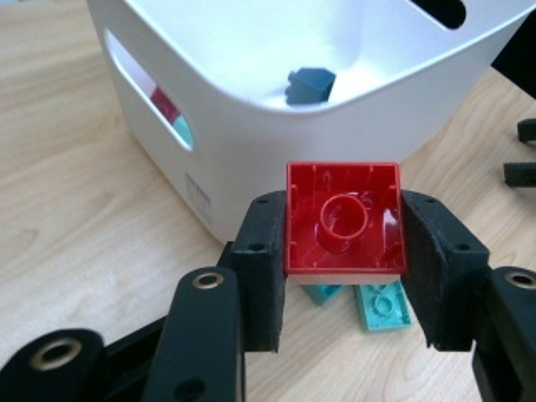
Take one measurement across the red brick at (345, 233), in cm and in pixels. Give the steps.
Actual size ≈ 3.4 cm
Opposite edges: (345, 163), (345, 283)
Apparent size = 283 - 163 = 120 px
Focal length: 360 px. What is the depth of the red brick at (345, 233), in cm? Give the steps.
Depth = focal length * actual size / apparent size = 360 * 3.4 / 120 = 10.2 cm
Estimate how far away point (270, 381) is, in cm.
21.6
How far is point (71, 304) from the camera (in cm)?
21.4
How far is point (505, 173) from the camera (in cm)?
34.4
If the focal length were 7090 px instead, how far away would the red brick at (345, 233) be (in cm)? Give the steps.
Depth = focal length * actual size / apparent size = 7090 * 3.4 / 120 = 200.9 cm
